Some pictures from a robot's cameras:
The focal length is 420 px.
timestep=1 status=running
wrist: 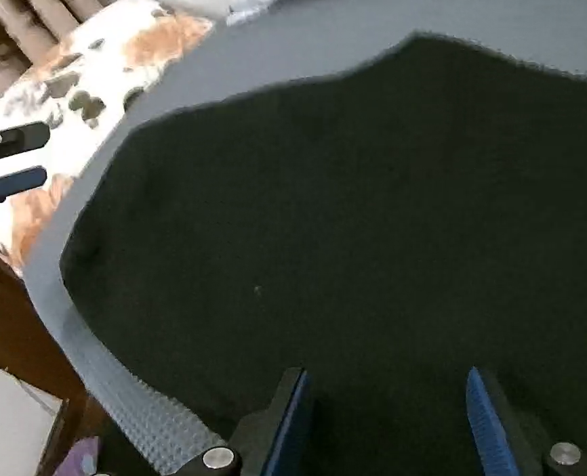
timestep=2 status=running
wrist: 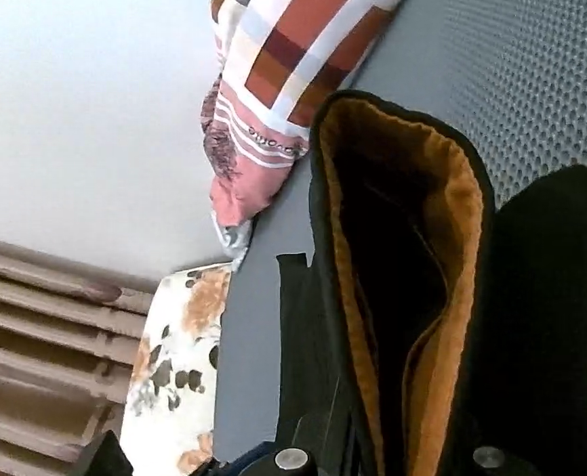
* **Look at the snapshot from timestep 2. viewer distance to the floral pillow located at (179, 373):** 38.3 in
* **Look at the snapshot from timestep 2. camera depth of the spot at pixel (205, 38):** 24.7 in
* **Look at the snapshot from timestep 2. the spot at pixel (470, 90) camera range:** 8.7 in
